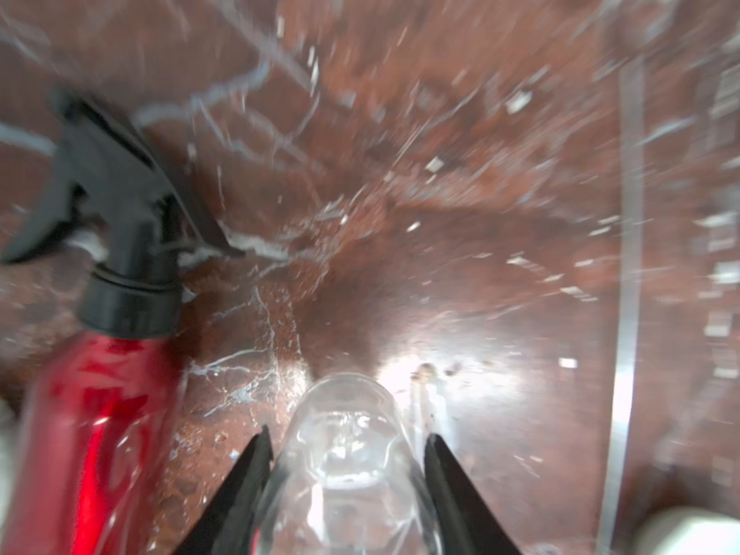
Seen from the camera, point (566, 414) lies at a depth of 16 cm.
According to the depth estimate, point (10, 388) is 13 cm from the camera.
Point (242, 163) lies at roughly 13 cm from the camera.
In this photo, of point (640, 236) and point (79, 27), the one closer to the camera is point (79, 27).
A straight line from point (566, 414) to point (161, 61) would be 24 cm long.
